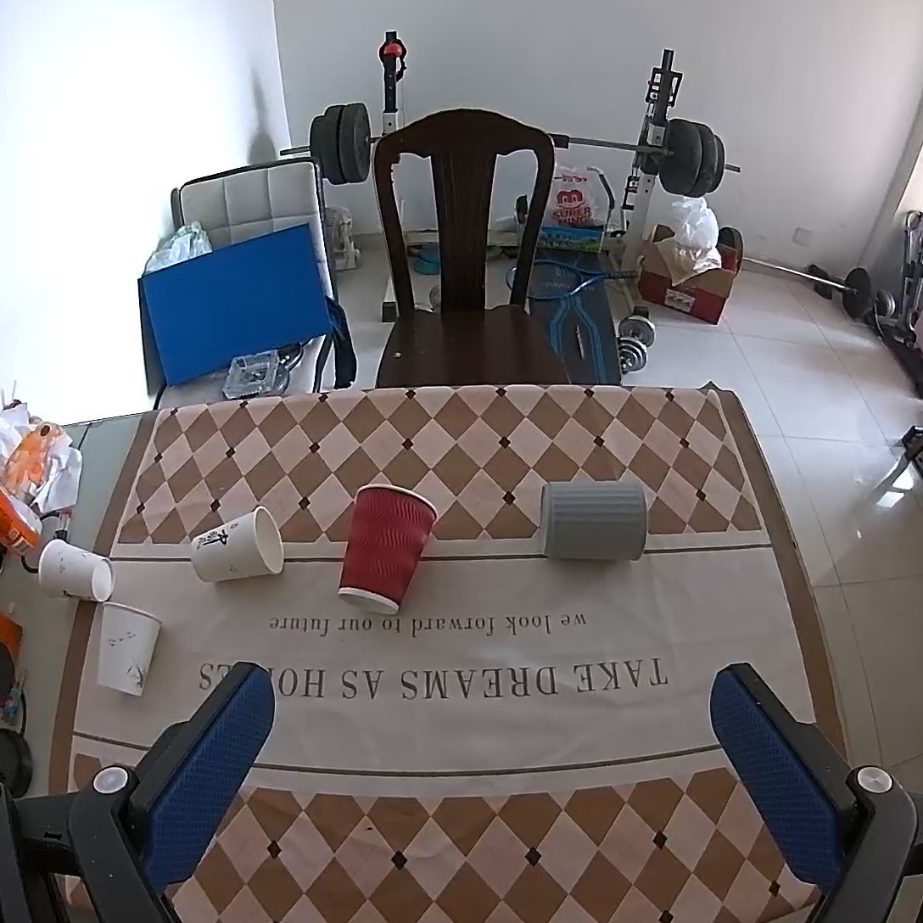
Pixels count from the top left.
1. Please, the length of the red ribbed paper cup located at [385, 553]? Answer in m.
0.121m
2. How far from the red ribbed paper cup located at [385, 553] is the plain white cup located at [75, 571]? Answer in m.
0.384m
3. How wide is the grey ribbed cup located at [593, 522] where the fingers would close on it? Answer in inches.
4.2in
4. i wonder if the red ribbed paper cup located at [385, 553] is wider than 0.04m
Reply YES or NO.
YES
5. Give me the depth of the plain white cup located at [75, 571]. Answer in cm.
45.9cm
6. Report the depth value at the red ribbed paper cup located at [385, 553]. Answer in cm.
48.1cm
